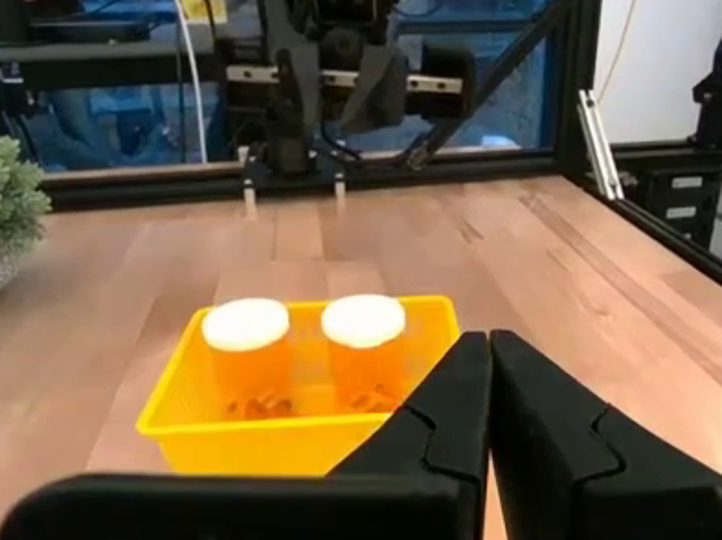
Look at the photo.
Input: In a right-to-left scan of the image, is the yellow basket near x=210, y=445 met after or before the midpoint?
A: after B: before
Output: A: after
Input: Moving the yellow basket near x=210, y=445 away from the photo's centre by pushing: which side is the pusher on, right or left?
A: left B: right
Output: B: right
